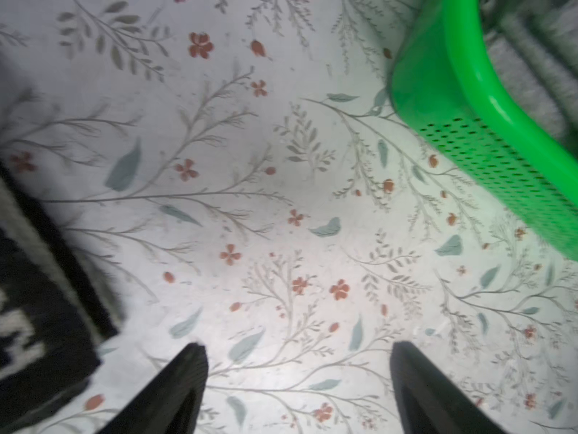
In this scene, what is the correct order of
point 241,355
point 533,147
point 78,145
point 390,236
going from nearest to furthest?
1. point 533,147
2. point 78,145
3. point 241,355
4. point 390,236

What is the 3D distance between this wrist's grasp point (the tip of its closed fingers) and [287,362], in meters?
0.111

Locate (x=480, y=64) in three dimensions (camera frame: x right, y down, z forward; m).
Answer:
(0.088, -0.065, 0.108)

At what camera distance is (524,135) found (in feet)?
0.380

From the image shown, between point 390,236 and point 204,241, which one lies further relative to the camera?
point 390,236

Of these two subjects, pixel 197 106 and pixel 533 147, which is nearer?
pixel 533 147

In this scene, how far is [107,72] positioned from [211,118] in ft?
0.212

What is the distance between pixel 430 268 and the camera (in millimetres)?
224

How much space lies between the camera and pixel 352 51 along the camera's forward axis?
0.639 ft

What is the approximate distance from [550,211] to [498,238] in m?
0.063

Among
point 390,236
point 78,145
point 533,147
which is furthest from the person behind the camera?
point 390,236

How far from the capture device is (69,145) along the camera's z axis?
5.92 inches

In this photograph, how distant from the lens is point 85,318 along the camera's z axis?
0.135m

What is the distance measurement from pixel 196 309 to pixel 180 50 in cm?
16.4

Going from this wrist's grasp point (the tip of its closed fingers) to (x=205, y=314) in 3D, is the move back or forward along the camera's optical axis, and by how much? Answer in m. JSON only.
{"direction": "forward", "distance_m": 0.079}

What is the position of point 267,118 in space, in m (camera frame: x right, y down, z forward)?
(-0.015, -0.068, 0.180)

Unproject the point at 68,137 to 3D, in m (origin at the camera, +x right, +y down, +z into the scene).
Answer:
(-0.133, -0.045, 0.150)

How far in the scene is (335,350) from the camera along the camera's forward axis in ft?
0.661

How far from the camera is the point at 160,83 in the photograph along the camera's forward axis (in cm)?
16.2

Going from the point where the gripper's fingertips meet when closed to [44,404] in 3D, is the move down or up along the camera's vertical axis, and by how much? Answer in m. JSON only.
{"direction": "down", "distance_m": 0.034}

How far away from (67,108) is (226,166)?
0.314 feet

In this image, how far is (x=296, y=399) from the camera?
0.637 feet

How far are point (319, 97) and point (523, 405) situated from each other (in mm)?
373

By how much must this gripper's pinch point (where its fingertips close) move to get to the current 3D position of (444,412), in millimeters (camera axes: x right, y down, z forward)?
(36, -4, -35)

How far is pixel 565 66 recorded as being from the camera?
0.109 meters

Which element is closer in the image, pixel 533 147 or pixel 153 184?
pixel 533 147

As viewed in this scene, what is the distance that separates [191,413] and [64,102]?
17.5 cm
